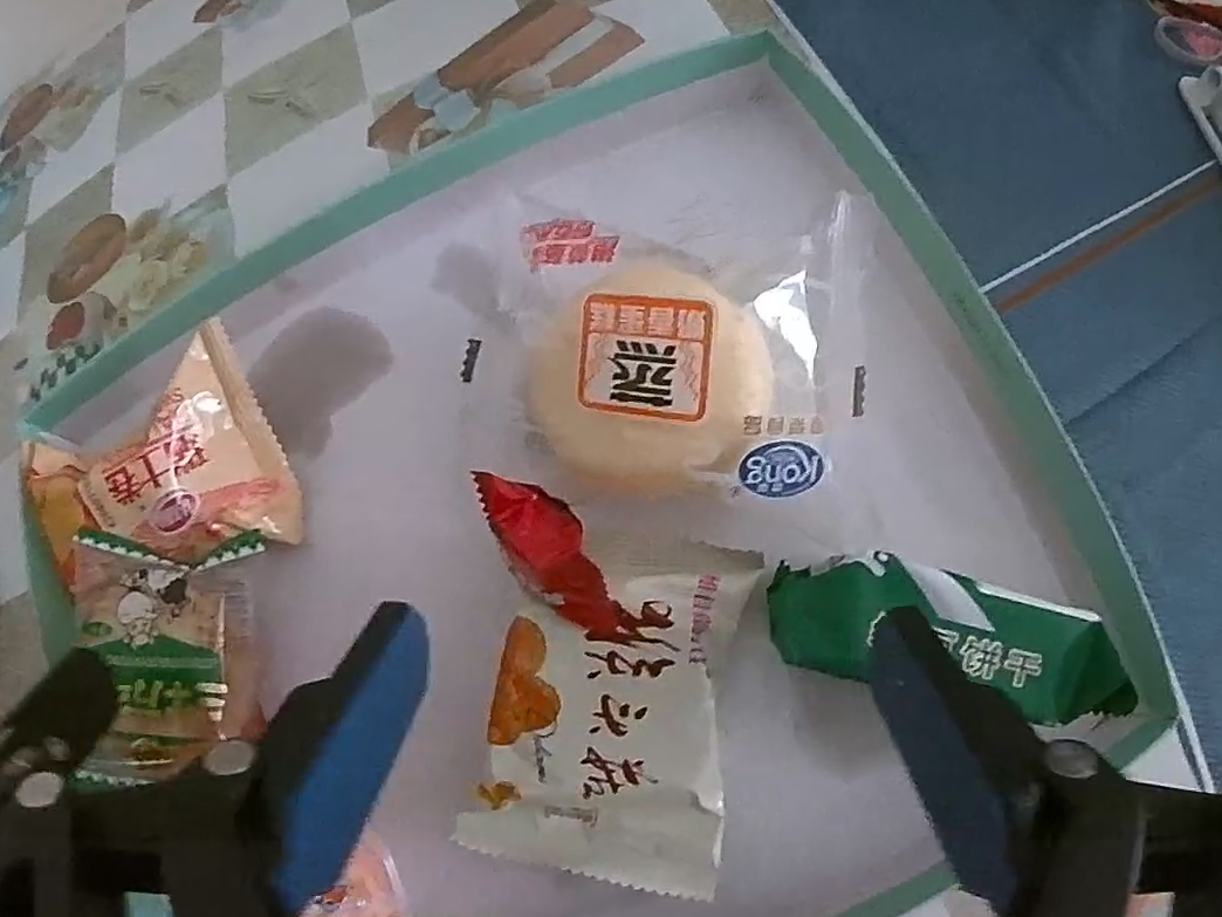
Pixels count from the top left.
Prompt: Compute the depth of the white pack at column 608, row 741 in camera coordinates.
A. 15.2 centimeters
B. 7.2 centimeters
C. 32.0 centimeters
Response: A

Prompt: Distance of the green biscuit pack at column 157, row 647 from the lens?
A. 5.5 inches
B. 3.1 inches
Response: A

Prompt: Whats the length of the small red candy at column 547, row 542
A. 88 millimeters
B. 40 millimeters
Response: B

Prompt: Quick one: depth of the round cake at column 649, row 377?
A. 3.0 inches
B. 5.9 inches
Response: B

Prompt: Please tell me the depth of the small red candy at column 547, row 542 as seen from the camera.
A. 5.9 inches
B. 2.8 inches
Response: A

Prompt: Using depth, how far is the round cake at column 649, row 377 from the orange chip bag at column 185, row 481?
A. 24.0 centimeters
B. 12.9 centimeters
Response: B

